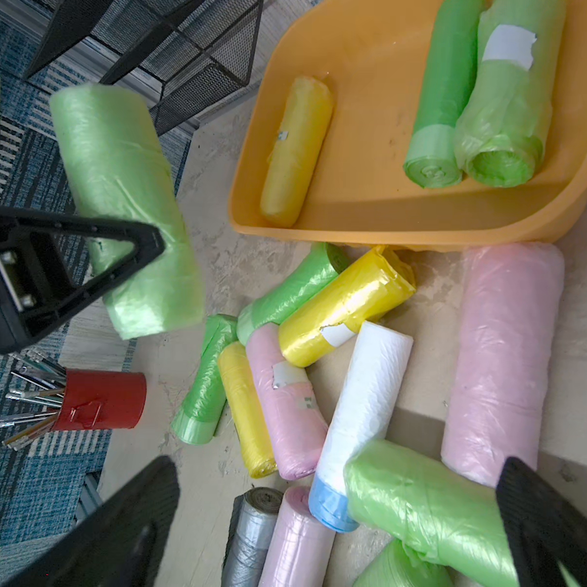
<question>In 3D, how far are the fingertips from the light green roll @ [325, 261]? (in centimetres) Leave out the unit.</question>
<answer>23.0</answer>
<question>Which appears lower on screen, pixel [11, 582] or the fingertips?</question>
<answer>pixel [11, 582]</answer>
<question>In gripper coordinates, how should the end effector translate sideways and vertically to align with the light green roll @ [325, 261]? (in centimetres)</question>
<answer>left by 1.4 and down by 2.8</answer>
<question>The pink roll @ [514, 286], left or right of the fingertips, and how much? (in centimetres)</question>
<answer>right by 10.4</answer>
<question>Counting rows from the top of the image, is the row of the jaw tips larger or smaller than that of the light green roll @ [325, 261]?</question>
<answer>larger</answer>
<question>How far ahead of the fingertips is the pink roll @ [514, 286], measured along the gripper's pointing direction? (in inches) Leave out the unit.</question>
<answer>4.5</answer>
